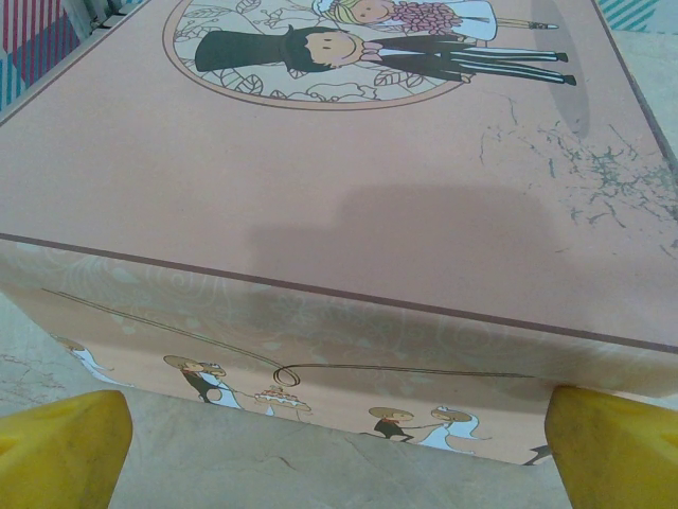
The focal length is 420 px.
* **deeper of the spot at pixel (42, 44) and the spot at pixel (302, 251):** the spot at pixel (42, 44)
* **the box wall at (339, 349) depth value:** 9 cm
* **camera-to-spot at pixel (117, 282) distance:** 9 cm
